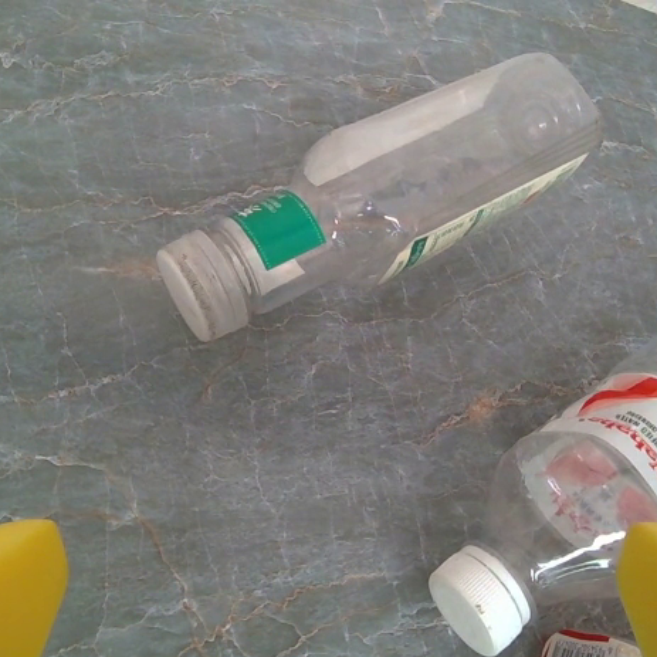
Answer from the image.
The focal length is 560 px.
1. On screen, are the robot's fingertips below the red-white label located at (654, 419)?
yes
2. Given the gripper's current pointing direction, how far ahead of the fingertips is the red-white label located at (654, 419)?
about 10 centimeters
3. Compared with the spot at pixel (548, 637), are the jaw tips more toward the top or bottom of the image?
top
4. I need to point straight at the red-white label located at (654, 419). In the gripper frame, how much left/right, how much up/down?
12 centimeters to the right; 4 centimeters down
